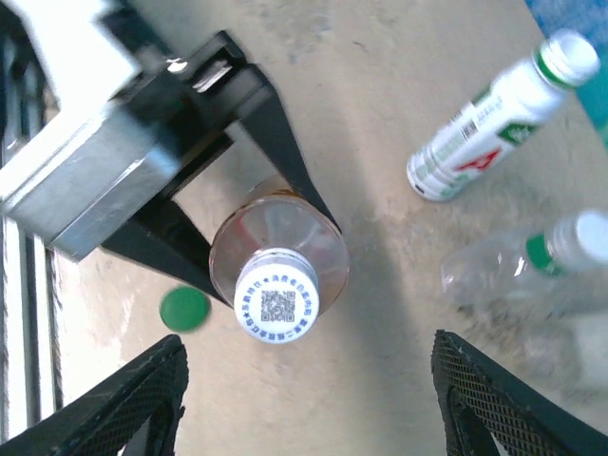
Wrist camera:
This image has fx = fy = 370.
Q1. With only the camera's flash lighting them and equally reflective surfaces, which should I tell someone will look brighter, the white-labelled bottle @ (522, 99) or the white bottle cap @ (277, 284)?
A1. the white bottle cap

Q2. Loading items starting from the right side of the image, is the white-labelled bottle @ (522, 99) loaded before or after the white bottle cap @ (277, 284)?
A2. before

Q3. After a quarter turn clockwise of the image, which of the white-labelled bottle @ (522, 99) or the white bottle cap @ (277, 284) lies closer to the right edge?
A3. the white-labelled bottle

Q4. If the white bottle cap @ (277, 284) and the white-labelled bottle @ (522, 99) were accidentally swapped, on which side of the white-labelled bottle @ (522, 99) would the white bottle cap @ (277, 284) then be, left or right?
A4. right

